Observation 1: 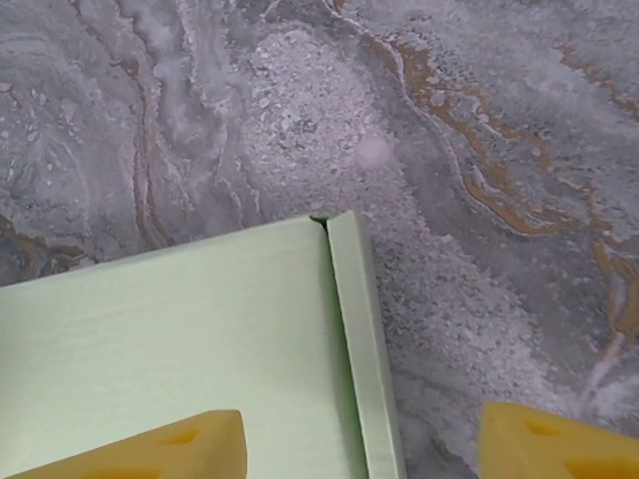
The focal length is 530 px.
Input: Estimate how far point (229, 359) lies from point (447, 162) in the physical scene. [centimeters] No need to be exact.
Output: 9 centimeters.
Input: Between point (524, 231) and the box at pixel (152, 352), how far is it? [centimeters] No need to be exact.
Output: 12 centimeters.
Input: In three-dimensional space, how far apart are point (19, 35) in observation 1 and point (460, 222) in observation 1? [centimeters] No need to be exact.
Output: 22 centimeters.
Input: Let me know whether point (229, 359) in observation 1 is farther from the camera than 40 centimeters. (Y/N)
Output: N.
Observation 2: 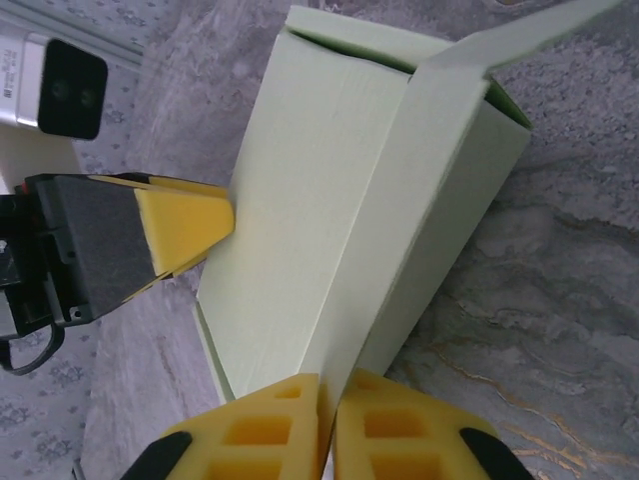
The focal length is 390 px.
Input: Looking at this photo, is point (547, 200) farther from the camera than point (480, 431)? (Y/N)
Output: Y.
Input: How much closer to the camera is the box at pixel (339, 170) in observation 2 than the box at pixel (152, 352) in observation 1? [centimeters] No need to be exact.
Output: 4 centimeters.
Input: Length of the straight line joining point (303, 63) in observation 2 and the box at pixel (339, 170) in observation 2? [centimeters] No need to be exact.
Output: 5 centimeters.
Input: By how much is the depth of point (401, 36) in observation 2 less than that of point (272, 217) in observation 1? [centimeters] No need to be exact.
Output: 9 centimeters.
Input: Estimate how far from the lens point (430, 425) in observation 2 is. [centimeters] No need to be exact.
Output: 7 centimeters.
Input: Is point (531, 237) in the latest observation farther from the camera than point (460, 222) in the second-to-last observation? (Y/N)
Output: N.
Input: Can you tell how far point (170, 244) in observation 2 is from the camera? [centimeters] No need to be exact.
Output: 16 centimeters.
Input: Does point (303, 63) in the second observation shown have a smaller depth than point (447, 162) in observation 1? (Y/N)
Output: Y.
